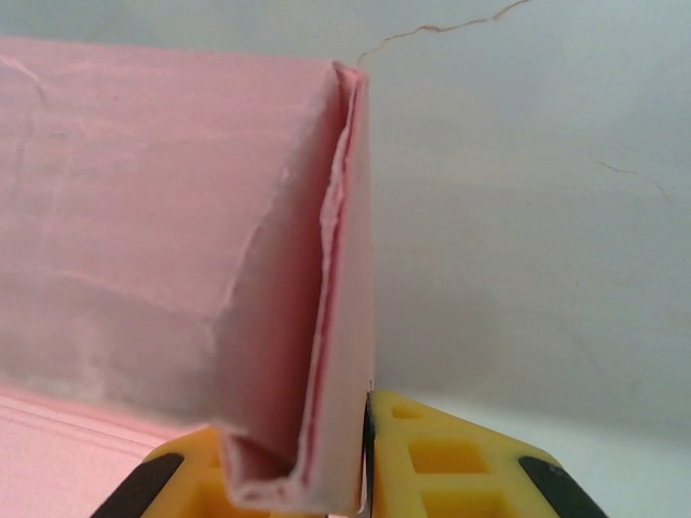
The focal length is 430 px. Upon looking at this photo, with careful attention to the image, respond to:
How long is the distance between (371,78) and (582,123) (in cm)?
7.4

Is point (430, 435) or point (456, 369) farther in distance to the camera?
point (456, 369)

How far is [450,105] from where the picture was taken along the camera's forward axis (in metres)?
0.149

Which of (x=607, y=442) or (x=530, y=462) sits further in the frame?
(x=607, y=442)

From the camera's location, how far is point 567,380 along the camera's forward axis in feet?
0.418

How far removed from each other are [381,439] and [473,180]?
10.0 centimetres

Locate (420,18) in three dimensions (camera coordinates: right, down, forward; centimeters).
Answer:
(2.9, -9.0, 15.7)

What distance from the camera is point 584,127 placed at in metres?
0.137

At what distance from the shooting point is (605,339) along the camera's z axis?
127 millimetres

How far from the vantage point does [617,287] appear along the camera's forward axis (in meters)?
0.128

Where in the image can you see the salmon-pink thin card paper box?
(162, 237)

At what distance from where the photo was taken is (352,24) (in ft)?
0.536

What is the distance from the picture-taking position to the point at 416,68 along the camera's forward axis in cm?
15.4

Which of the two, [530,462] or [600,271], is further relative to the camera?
[600,271]

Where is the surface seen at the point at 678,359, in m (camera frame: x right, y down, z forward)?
(0.097, 0.029, 0.122)

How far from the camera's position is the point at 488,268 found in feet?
0.452

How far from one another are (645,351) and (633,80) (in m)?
0.086

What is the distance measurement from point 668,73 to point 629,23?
0.022m
